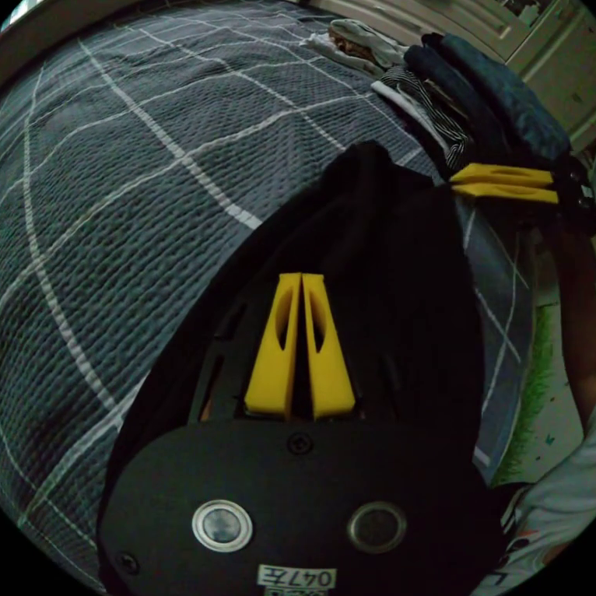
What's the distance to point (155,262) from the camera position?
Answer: 19.0 cm
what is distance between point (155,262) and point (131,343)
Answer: 8.1 cm
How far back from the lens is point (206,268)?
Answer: 20.2 cm
